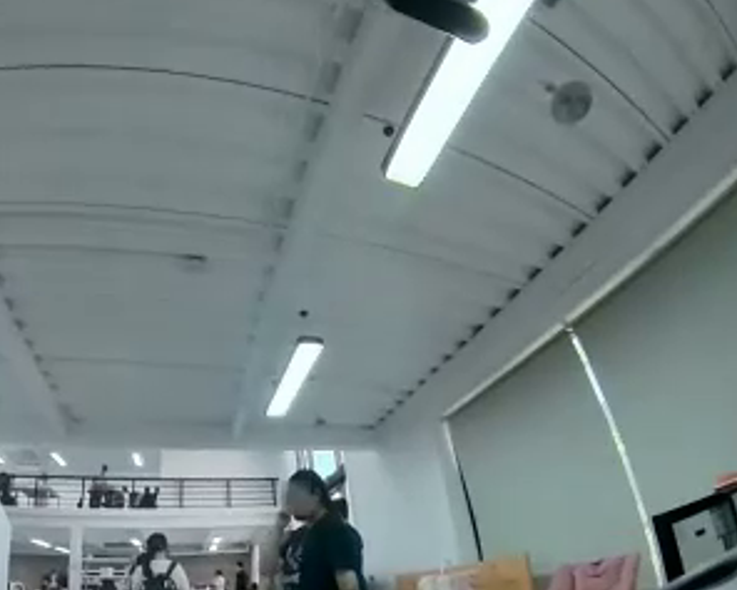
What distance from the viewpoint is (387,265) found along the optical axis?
8.590 ft

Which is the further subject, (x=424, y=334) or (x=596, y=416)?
(x=424, y=334)

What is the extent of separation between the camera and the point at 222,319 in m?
2.665

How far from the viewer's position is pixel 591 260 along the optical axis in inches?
102.60

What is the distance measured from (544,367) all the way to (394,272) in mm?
1535

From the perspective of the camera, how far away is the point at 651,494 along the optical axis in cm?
204.3

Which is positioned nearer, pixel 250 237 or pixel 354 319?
pixel 250 237

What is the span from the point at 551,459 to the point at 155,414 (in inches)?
151.41

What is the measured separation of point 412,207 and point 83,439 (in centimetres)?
386.0

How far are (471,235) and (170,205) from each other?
1821 millimetres

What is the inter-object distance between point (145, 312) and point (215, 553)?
3917 mm

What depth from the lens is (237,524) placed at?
13.034 ft

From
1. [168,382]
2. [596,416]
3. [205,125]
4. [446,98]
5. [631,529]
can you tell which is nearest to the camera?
[446,98]

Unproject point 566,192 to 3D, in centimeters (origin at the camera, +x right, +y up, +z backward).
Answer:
(124.8, 69.7, -240.2)

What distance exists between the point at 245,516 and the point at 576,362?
164.56 inches

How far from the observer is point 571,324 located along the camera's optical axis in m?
2.909

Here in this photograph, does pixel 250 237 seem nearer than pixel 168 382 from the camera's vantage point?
Yes

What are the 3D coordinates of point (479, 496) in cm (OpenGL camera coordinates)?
(115.5, -191.1, -329.5)

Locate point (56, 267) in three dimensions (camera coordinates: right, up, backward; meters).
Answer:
(-1.876, 0.298, -1.930)

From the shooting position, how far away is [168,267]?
2.201 metres

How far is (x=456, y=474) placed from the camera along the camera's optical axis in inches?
139.98

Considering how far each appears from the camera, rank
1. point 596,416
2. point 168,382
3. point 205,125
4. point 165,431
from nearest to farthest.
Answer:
point 205,125, point 596,416, point 168,382, point 165,431

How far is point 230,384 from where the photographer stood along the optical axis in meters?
3.332
